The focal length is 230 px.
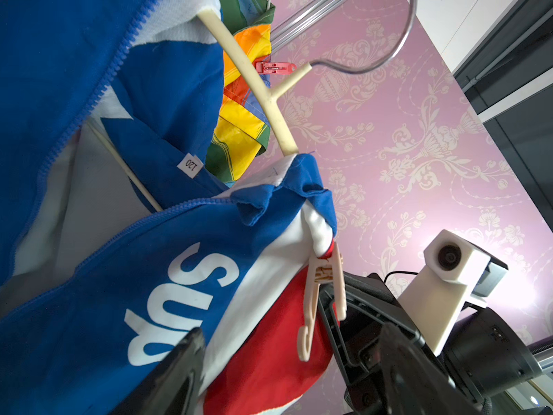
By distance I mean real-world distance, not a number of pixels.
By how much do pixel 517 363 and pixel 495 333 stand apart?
0.076 feet

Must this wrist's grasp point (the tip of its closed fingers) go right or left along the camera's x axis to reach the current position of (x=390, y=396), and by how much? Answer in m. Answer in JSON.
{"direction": "right", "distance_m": 0.035}

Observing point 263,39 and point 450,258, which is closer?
point 450,258

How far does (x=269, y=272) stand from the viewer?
0.153 m

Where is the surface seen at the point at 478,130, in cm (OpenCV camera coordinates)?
(52.1, -18.6, 55.8)

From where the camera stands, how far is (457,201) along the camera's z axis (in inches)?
22.55

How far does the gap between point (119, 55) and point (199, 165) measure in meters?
0.082

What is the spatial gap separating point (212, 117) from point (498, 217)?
71.6cm

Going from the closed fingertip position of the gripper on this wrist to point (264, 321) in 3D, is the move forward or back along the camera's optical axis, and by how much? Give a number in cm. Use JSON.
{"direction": "forward", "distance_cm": 6.7}

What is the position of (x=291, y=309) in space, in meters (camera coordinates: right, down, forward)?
(0.011, 0.065, 0.161)

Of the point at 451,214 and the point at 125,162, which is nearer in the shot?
the point at 125,162

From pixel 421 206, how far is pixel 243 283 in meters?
0.606

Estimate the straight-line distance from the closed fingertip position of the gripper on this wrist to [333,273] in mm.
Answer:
54

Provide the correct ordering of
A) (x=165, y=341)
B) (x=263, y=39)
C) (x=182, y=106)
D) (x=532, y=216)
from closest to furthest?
(x=165, y=341) → (x=182, y=106) → (x=263, y=39) → (x=532, y=216)

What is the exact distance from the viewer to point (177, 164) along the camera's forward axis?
0.186 m

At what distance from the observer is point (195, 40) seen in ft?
0.502

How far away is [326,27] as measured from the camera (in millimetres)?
650

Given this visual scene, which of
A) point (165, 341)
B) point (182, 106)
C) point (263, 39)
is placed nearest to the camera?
point (165, 341)

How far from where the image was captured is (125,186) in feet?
0.612

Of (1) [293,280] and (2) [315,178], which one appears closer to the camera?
(2) [315,178]

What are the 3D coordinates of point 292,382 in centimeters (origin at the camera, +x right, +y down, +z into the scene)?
(1.3, 13.2, 18.9)

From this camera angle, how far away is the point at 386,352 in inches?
3.44

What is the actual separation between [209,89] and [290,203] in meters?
0.109

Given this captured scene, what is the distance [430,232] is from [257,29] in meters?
0.593

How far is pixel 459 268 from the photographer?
16.0cm

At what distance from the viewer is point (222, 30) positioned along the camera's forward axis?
0.400 feet

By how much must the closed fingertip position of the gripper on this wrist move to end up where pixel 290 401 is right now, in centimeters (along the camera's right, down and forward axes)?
(0.5, 10.2, 10.0)
